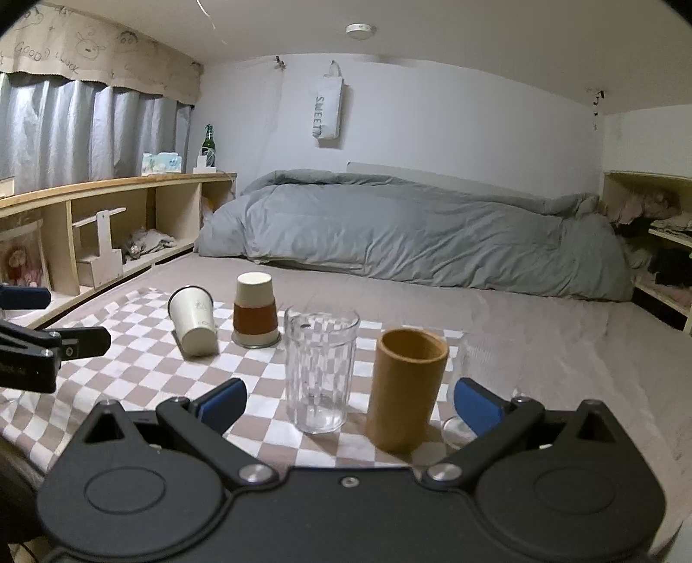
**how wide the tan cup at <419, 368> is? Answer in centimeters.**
~6.4 cm.

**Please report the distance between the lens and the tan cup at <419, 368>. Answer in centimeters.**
~27.7 cm.

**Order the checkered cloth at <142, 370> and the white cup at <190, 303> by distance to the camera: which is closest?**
The checkered cloth.

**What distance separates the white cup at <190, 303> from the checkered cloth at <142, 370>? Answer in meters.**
~0.131 m.

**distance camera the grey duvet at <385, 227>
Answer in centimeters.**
~117.1 cm.

